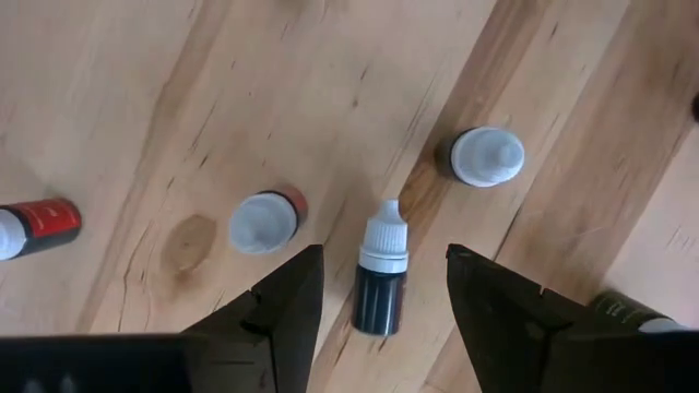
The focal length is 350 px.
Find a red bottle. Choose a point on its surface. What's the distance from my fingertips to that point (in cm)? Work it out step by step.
Where the fingertips would meet: pixel (389, 257), depth ≈ 10.9 cm
Red bottle: pixel (35, 227), depth ≈ 12.0 cm
Ahead = object depth − fingertip depth = 12.0 − 10.9 = 1.1 cm
Right of the fingertips ≈ -12.1 cm
Down from the fingertips ≈ -0.8 cm
Distance = √(ahead² + right² + down²) = √(1.1² + (-12.1)² + (-0.8)²) = 12.2 cm
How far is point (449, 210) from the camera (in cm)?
13.8
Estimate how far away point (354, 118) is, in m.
0.135
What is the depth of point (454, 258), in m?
0.096
